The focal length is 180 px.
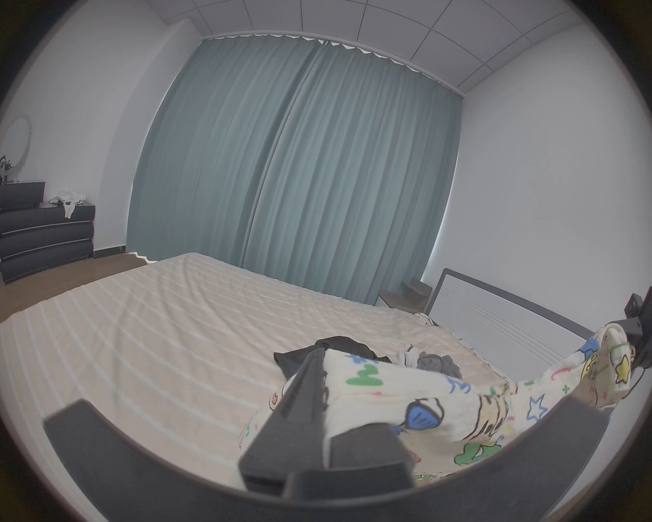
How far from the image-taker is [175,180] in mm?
1328

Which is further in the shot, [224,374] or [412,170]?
[412,170]

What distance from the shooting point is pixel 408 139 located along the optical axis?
1344 millimetres

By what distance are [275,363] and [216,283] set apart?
23.58 inches

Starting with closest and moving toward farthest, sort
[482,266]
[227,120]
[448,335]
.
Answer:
1. [448,335]
2. [482,266]
3. [227,120]

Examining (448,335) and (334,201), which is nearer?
(448,335)

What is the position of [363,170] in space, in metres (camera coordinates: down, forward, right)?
(-0.778, 1.400, 0.328)

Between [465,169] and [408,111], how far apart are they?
0.79m

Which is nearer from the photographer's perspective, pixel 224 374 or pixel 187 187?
pixel 224 374

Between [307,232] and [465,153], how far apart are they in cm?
173.4

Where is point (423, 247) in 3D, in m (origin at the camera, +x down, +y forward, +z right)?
(-0.128, 1.590, 0.961)

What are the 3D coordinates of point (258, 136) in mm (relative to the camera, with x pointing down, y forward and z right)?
(-1085, 1279, -584)

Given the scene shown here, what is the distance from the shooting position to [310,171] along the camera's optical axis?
4.499 feet

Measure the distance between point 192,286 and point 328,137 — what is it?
1501mm

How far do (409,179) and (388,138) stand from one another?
419mm

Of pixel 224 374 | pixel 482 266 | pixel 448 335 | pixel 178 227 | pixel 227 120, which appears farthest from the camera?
pixel 178 227

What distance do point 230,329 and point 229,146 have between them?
1.55 m

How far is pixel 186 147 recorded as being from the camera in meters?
1.26

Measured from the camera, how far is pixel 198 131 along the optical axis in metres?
1.24

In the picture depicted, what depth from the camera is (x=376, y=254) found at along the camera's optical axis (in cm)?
154.6

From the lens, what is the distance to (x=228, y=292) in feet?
2.70

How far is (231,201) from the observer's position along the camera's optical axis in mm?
1382

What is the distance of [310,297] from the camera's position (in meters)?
1.11
